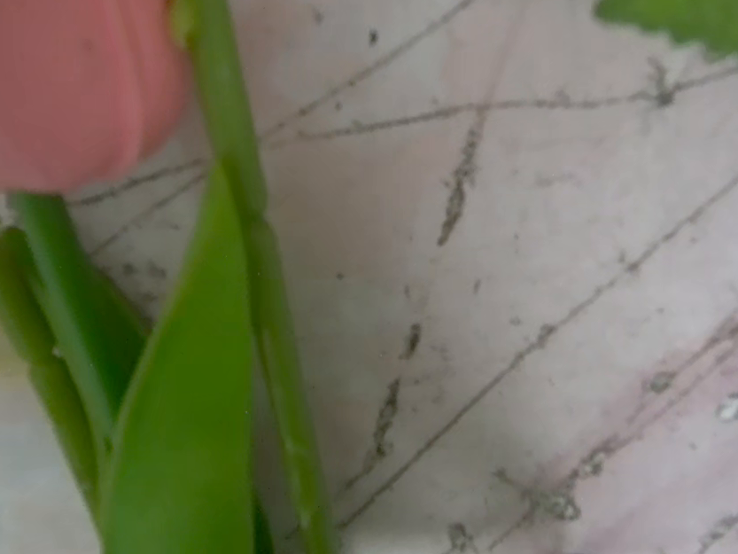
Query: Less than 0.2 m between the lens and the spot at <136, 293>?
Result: yes
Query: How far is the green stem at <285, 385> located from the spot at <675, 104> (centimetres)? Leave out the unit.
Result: 7
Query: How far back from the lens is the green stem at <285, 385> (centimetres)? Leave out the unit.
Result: 9
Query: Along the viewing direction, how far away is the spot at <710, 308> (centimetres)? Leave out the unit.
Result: 8
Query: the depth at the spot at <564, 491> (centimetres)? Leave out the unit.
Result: 10
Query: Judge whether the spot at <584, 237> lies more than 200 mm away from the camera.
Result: no
